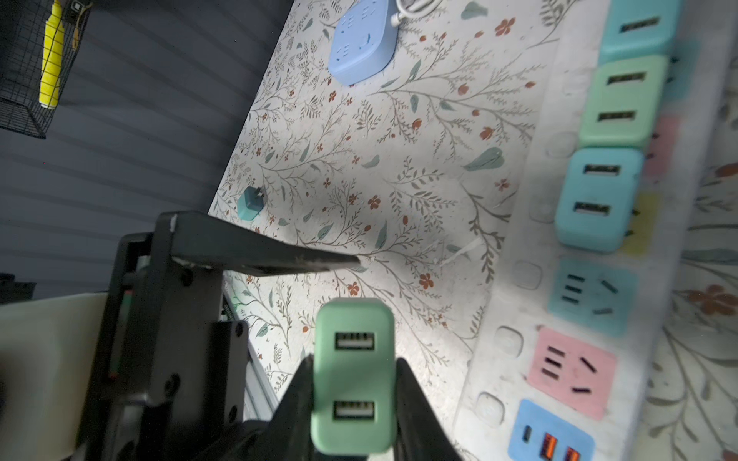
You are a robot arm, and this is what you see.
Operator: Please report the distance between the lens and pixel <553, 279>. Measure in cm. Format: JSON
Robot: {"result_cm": 15.8}
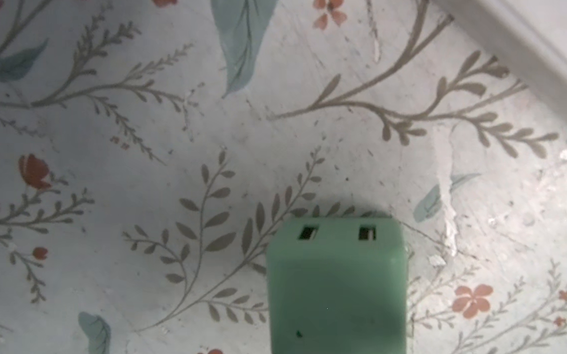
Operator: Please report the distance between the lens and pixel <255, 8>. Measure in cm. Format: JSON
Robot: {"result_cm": 10.4}
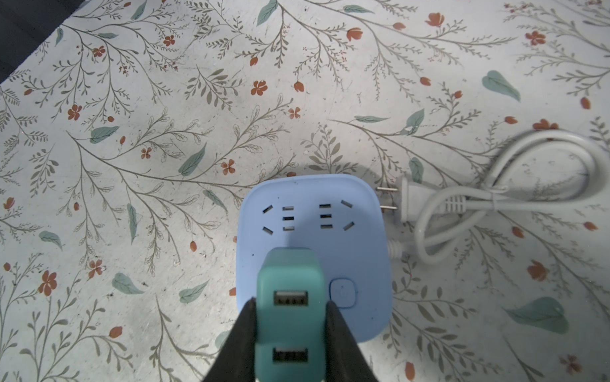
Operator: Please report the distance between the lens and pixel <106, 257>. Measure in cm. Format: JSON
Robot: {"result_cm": 18.6}
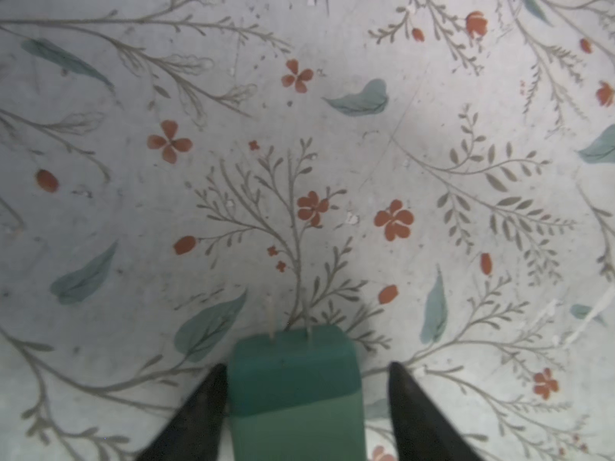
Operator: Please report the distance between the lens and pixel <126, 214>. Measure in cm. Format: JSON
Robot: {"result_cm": 9.3}
